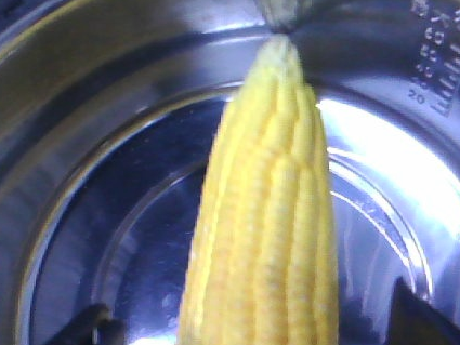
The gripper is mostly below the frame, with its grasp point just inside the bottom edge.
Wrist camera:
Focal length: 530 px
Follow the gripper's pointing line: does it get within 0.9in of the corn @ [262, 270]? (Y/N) Y
